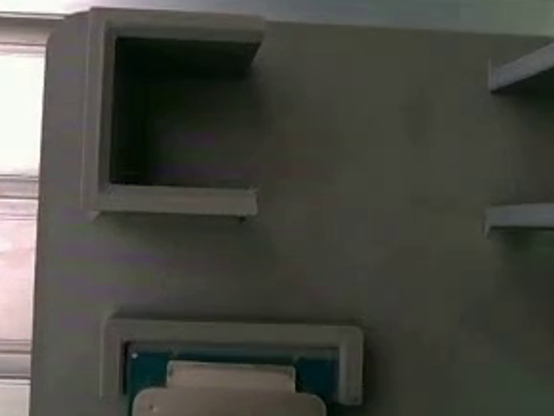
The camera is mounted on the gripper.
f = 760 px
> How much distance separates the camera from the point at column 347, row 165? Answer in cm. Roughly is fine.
19 centimeters
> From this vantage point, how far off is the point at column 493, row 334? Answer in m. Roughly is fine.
0.19 meters
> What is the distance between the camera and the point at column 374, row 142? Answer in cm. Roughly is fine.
19 centimeters
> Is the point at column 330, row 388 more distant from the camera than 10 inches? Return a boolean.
false
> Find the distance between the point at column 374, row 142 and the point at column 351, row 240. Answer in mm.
24 millimeters
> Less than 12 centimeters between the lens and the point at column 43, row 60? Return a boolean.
false
